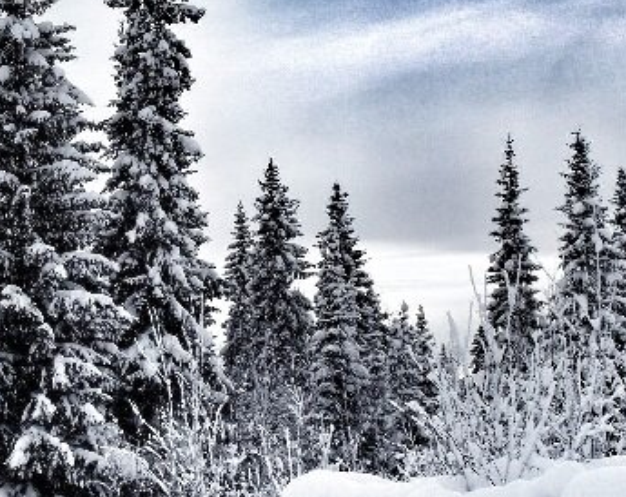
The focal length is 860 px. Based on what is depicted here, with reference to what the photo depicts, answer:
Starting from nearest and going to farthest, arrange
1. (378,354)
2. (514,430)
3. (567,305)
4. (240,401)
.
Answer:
(514,430)
(567,305)
(240,401)
(378,354)

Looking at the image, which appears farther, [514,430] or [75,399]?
[75,399]

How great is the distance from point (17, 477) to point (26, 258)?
410 centimetres

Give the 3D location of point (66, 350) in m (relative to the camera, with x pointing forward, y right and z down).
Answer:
(16.25, -4.57, 1.92)

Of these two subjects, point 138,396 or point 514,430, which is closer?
point 514,430

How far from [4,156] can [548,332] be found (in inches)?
494

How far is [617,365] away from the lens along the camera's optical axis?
12081 millimetres

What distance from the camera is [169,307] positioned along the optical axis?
62.5 feet

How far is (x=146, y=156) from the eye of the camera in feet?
64.1

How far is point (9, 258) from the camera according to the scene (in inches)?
641

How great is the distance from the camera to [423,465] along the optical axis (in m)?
9.87

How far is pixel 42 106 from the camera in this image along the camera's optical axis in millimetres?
17364

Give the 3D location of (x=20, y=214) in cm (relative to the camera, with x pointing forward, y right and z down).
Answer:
(1669, -549, -61)

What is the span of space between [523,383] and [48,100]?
13.3 meters

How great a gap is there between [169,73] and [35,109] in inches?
145

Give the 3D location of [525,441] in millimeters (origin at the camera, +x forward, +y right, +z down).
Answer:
(5877, 1490, 1357)

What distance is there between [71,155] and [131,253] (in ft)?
9.02

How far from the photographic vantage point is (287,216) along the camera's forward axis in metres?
34.5

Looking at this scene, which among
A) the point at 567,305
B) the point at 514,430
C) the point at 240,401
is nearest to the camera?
the point at 514,430

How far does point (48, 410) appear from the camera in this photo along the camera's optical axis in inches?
606

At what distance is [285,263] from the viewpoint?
3368 centimetres

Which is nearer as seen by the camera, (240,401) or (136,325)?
(136,325)

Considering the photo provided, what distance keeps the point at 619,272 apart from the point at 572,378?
22.0 meters
